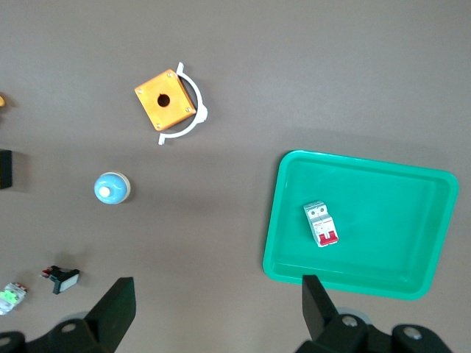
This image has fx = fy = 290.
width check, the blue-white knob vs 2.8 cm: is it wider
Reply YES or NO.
YES

